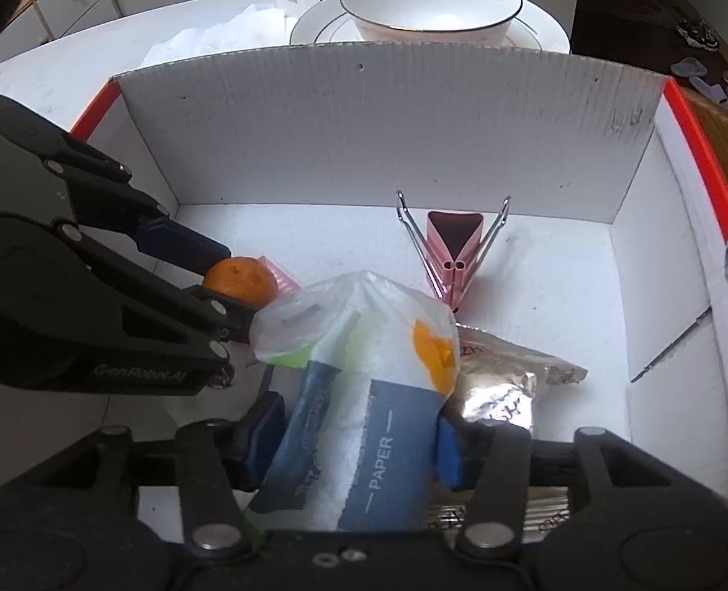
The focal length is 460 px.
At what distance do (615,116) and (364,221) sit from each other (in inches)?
5.82

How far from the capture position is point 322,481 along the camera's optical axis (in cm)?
10.4

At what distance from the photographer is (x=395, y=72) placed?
188 mm

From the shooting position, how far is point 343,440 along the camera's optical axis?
108 mm

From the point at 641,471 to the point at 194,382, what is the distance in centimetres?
12.2

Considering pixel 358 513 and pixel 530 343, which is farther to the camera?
pixel 530 343

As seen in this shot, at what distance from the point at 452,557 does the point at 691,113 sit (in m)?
0.187

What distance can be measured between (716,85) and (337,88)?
7.013ft

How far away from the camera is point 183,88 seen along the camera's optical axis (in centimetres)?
20.4

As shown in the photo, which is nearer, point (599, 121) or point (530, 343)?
point (599, 121)

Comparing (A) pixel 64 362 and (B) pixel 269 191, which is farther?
(B) pixel 269 191

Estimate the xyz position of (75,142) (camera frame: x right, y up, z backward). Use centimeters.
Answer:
(-12.1, 6.5, -16.0)

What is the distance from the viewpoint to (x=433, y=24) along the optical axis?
276 mm

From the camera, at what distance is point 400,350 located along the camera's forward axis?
117 millimetres

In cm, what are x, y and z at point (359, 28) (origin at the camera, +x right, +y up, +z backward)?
(-0.2, 16.4, -25.0)

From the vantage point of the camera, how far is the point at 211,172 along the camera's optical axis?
0.839 feet

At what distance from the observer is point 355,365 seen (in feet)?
0.376

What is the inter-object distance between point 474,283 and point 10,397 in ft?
0.741

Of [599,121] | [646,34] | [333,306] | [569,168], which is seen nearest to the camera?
[333,306]

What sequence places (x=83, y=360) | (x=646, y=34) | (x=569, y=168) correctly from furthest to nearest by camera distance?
1. (x=646, y=34)
2. (x=569, y=168)
3. (x=83, y=360)

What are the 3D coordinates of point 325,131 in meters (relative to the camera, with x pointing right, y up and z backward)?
(-0.019, 0.082, -0.222)

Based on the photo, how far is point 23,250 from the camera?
95mm

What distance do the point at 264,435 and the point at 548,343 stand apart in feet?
0.535
